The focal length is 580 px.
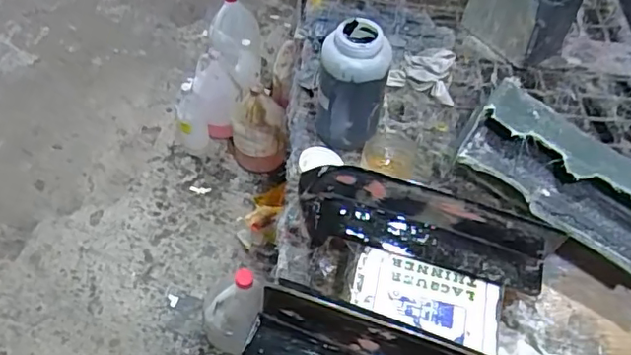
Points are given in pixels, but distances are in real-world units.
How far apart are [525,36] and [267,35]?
1428 mm

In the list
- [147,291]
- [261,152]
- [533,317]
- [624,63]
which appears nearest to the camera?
[533,317]

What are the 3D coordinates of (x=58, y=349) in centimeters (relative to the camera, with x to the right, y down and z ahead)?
(-60.0, 40.2, 134.9)

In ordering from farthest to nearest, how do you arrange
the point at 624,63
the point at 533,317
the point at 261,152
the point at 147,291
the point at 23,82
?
the point at 23,82, the point at 261,152, the point at 147,291, the point at 624,63, the point at 533,317

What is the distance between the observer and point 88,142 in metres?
1.71

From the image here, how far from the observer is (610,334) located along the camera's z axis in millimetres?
699

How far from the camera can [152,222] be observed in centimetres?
157.6

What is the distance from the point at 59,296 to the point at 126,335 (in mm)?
209

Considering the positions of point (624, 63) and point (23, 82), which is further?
point (23, 82)

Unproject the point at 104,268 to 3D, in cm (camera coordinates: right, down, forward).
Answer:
(-54.3, 23.4, 148.3)

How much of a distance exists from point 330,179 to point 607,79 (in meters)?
0.64

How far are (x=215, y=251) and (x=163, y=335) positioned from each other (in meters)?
0.26

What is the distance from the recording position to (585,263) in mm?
750

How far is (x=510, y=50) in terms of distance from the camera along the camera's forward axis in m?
0.97

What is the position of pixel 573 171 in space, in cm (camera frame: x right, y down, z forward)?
(31.7, -0.8, 71.0)

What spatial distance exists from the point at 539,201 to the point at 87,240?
1.22 m

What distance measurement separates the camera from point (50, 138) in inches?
67.71

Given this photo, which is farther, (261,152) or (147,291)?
(261,152)

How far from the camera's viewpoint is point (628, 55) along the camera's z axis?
103.2cm

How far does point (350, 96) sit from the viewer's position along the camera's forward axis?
75.4cm

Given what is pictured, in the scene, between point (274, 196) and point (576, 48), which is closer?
point (576, 48)

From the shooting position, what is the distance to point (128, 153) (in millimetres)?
1733

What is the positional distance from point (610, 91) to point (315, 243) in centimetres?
60.4
